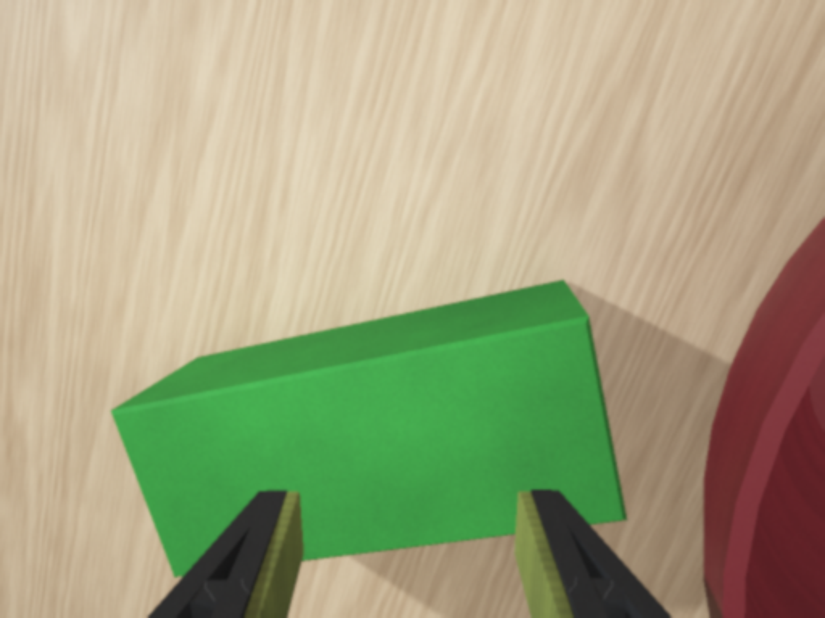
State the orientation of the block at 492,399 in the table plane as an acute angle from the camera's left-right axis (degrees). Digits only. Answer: 14
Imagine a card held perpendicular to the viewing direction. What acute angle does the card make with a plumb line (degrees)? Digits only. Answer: 74
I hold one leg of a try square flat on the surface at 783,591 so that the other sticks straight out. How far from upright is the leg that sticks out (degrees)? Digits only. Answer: 58
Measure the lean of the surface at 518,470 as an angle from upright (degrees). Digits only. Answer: 90
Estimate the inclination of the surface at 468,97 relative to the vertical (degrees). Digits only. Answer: 90
